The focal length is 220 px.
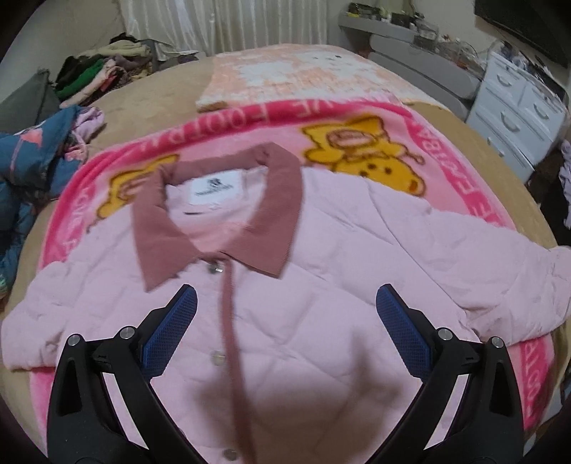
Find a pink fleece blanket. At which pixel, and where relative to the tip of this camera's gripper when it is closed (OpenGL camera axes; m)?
(360, 125), offset (0.150, 0.238, -0.255)

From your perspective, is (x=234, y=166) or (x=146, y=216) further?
(x=234, y=166)

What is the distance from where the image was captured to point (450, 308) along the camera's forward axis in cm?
15.9

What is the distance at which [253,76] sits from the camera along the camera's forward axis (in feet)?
2.088

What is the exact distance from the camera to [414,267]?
7.63 inches

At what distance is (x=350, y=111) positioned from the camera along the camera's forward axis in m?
0.384

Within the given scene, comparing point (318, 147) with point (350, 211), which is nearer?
point (350, 211)

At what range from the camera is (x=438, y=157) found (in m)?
0.333

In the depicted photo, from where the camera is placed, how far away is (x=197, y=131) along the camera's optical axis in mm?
375

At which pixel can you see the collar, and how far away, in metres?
[275, 228], 0.233 metres

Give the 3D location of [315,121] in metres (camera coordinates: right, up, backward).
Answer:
(0.060, 0.208, -0.394)

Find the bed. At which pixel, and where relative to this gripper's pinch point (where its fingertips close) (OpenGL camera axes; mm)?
(150, 103), offset (-510, 505, -491)

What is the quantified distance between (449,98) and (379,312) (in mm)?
1544

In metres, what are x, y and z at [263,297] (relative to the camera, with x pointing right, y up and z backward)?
(-0.020, -0.066, -0.199)

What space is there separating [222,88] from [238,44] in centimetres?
184.6

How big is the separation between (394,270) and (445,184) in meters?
0.225

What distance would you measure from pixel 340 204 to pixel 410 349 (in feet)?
0.646

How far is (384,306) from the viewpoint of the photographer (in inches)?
3.94

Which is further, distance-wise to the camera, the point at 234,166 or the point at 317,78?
the point at 317,78

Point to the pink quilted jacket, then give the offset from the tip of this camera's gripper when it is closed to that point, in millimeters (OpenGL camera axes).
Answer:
(321, 250), offset (37, 12, -90)

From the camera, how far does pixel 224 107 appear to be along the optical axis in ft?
1.579
